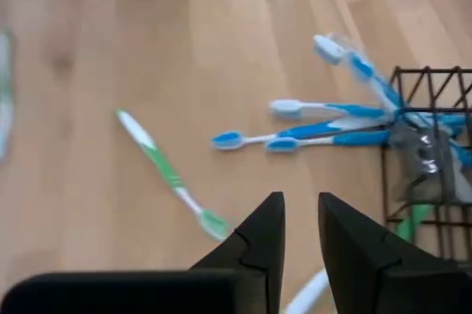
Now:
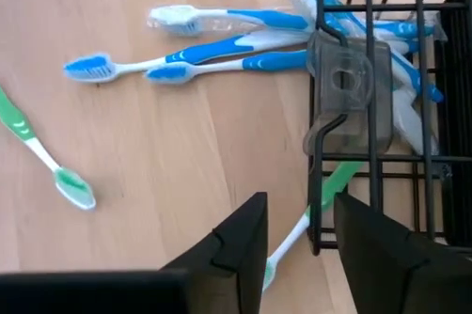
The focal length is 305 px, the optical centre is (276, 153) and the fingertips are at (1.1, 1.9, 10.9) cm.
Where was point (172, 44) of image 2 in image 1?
[280, 124]
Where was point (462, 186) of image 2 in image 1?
out of view
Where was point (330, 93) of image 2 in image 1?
[413, 161]
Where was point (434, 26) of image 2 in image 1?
[471, 118]
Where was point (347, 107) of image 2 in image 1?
[426, 171]
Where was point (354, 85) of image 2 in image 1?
[428, 156]
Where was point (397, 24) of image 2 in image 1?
[443, 116]
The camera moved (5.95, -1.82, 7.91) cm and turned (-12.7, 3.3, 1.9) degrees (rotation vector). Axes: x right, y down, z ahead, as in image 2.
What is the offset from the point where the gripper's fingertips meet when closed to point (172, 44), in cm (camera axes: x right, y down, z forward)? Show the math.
Same point in image 1: (280, 124)
Lens distortion: small
Corrected for the turn = (280, 124) rotated by (12.7, -3.3, -1.9) degrees = (260, 53)
Parallax in x = 260 - 172 = 88 px
Pixels from centre = 260 - 276 = -16 px
Depth = (focal length * move right - pixels from centre * move ahead) / parallax = (305 * 5.95 - (-16) * 7.91) / 88 = (1814.75 - (-126.56)) / 88 = 1941.31 / 88 = 22.1 cm
Right of the camera = (x - centre x) * depth / focal length = (172 - 276) * 22.1 / 305 = -7.5 cm
Down from the camera = (y - centre y) * depth / focal length = (44 - 153) * 22.1 / 305 = -7.9 cm
From the fingertips = (right, down, depth) - fingertips = (-7.5, -7.9, 22.1) - (1.1, 1.9, 10.9) = (-8.6, -9.8, 11.2) cm
Between the fingers? no
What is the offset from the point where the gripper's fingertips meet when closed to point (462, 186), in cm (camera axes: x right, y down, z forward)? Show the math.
Same point in image 1: out of view, so can't triangulate
Depth ≈ 16.9 cm
Right of the camera = (x - centre x) * depth / focal length = (462 - 276) * 16.9 / 305 = 10.3 cm
Down from the camera = (y - centre y) * depth / focal length = (186 - 153) * 16.9 / 305 = 1.8 cm
From the fingertips = (right, down, depth) - fingertips = (10.3, 1.8, 16.9) - (1.1, 1.9, 10.9) = (9.2, -0.1, 6.0) cm
Between the fingers? no
